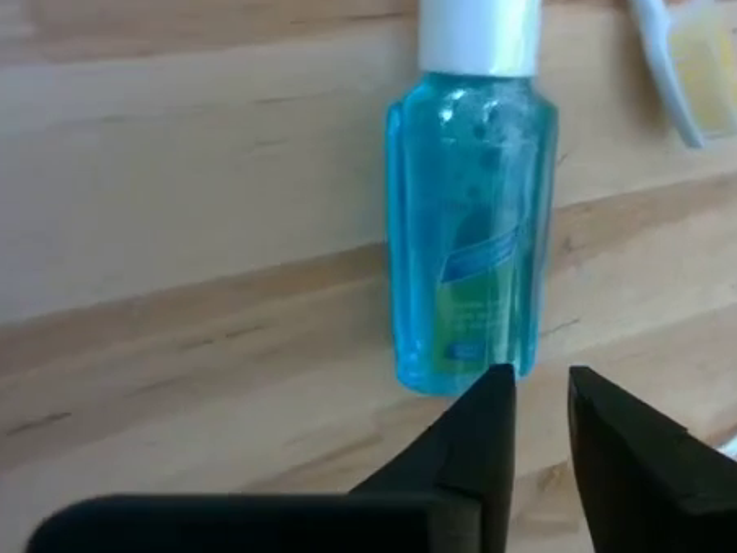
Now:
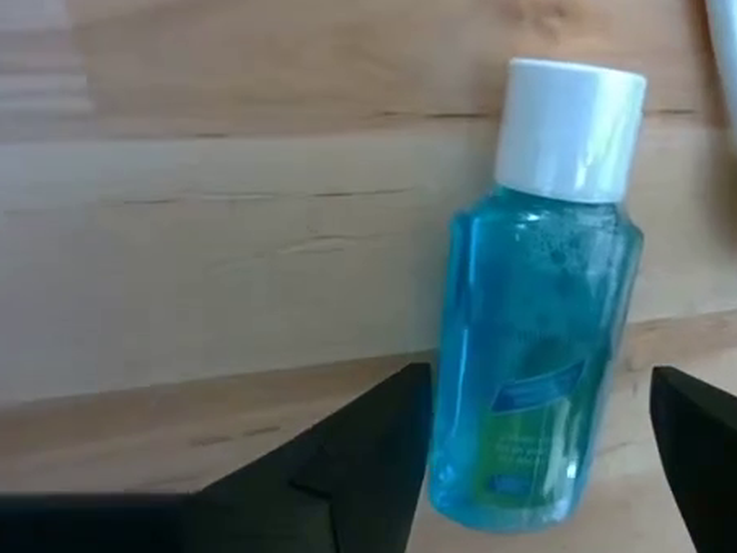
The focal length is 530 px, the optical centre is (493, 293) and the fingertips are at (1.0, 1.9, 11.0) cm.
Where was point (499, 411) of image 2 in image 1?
[447, 282]
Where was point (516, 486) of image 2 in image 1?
[472, 351]
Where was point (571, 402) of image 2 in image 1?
[511, 266]
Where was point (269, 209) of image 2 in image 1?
[217, 119]
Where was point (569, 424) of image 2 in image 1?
[512, 288]
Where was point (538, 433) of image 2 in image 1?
[485, 297]
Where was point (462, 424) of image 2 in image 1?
[418, 303]
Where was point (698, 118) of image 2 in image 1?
[601, 2]
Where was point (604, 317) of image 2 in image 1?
[528, 185]
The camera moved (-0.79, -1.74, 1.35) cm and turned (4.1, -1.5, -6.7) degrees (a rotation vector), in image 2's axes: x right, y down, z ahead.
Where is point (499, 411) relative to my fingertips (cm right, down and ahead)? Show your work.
In image 1: (447, 282)
Lens distortion: small
Without the rotation = (447, 282) rotated by (-4.1, 1.5, 6.7) degrees = (460, 315)
Shift in y = 315 - 411 = -96 px
Pixels from centre = 315 - 293 = 22 px
Depth = (focal length × move down - pixels from centre × move ahead) / shift = (530 × (-1.74) - 22 × 1.35) / (-96) = (-922.2 - 29.7) / (-96) = -951.9 / (-96) = 9.9 cm
Right of the camera = (x - centre x) × depth / focal length = (499 - 493) × 9.9 / 530 = 0.1 cm
Down from the camera = (y - centre y) × depth / focal length = (411 - 293) × 9.9 / 530 = 2.2 cm
Offset = (right, down, depth) - fingertips = (0.1, 2.2, 9.9) - (1.0, 1.9, 11.0) = (-0.9, 0.3, -1.1) cm
Would closing now pinch that exact spot? yes
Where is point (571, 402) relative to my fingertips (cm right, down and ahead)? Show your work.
In image 1: (511, 266)
Lens distortion: small
Without the rotation = (511, 266) rotated by (-4.1, 1.5, 6.7) degrees = (526, 307)
Shift in y = 307 - 402 = -95 px
Pixels from centre = 307 - 293 = 14 px
Depth = (focal length × move down - pixels from centre × move ahead) / shift = (530 × (-1.74) - 14 × 1.35) / (-95) = (-922.2 - 18.9) / (-95) = -941.1 / (-95) = 9.9 cm
Right of the camera = (x - centre x) × depth / focal length = (571 - 493) × 9.9 / 530 = 1.5 cm
Down from the camera = (y - centre y) × depth / focal length = (402 - 293) × 9.9 / 530 = 2.0 cm
Offset = (right, down, depth) - fingertips = (1.5, 2.0, 9.9) - (1.0, 1.9, 11.0) = (0.5, 0.1, -1.1) cm
Would closing now pinch that exact spot? yes
